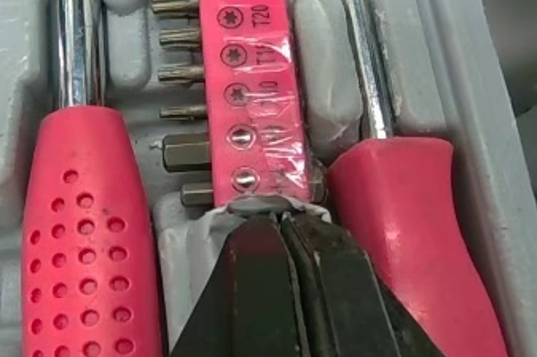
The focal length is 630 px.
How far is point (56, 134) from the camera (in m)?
0.105
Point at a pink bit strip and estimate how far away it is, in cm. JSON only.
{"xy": [250, 58], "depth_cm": 11.1}
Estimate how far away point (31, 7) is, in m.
0.114
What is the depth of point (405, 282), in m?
0.096
